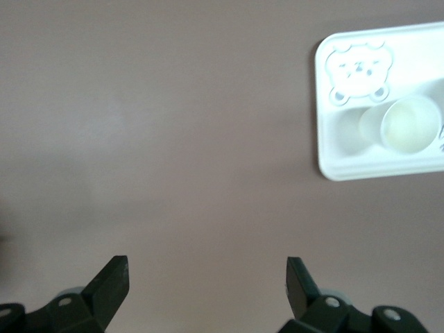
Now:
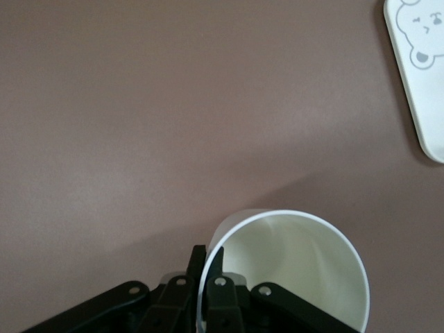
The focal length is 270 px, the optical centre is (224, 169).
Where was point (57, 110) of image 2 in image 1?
[67, 95]
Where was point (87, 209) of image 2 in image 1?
[82, 164]
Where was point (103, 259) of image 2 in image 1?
[90, 197]
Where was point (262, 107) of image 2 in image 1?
[207, 115]
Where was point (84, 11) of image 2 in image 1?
[90, 24]
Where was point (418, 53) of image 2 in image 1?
[337, 93]
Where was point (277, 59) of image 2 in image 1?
[225, 80]
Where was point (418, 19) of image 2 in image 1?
[344, 65]
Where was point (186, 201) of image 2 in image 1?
[145, 170]
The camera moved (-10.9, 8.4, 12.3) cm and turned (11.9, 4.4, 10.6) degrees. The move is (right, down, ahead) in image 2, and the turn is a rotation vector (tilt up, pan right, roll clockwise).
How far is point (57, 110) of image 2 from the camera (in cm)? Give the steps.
Same point in image 1: (67, 95)
Lens distortion: small
Corrected for the turn = (67, 95) rotated by (-11.9, -4.4, -10.6) degrees = (36, 183)
Disparity in y = 183 - 110 = 73 px
Pixels from centre = 183 - 169 = 14 px
Depth = (focal length · move down - pixels from centre · move ahead) / disparity = (270 · 8.4 - 14 · 12.3) / 73 = (2268 - 172.2) / 73 = 2095.8 / 73 = 28.7 cm
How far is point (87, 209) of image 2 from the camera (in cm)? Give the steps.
Same point in image 1: (82, 164)
Lens distortion: small
Corrected for the turn = (82, 164) rotated by (-11.9, -4.4, -10.6) degrees = (57, 252)
Disparity in y = 252 - 209 = 43 px
Pixels from centre = 252 - 169 = 83 px
Depth = (focal length · move down - pixels from centre · move ahead) / disparity = (270 · 8.4 - 83 · 12.3) / 43 = (2268 - 1020.9) / 43 = 1247.1 / 43 = 29.0 cm
